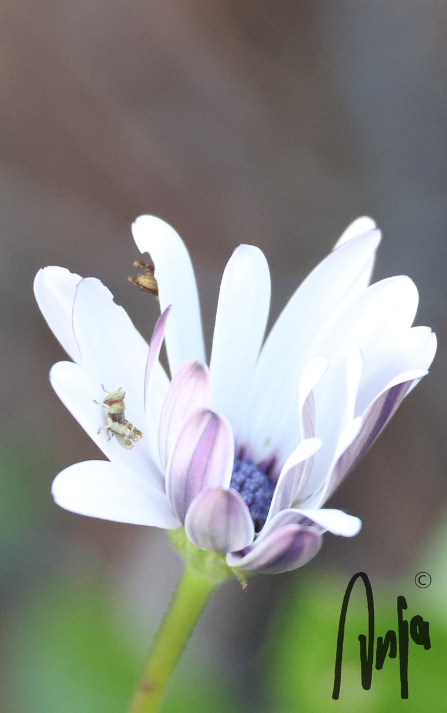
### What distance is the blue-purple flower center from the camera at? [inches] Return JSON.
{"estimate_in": 6}

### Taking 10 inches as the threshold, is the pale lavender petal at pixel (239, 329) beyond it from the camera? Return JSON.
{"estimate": false}

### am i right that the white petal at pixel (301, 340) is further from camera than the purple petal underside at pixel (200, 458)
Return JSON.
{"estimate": true}

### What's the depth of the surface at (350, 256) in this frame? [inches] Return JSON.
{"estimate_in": 6}

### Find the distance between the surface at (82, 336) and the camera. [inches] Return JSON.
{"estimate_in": 5}

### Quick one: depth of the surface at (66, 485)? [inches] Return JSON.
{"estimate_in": 5}

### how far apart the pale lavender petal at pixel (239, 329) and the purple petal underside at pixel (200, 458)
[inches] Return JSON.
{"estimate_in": 1}

